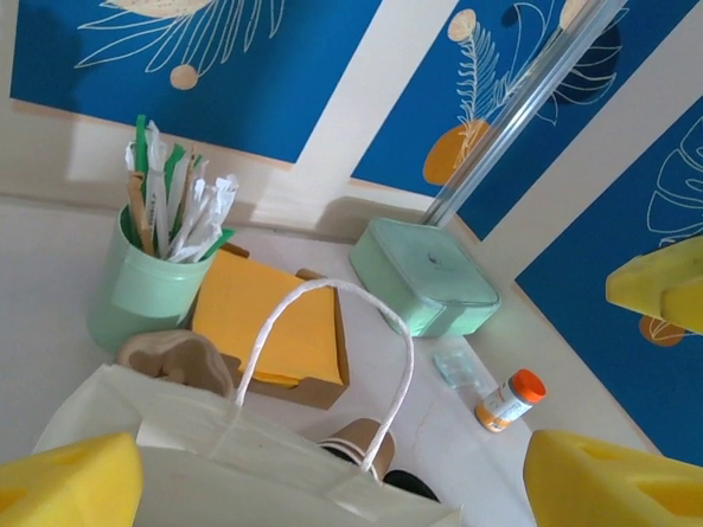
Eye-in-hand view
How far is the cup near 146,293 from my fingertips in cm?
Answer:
41.6 cm.
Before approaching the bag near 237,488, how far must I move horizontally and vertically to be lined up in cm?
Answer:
Left 5.4 cm / down 15.6 cm.
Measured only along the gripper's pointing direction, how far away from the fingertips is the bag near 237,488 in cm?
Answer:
12.5 cm.
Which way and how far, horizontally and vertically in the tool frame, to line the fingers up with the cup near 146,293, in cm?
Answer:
Left 18.3 cm / down 13.9 cm.
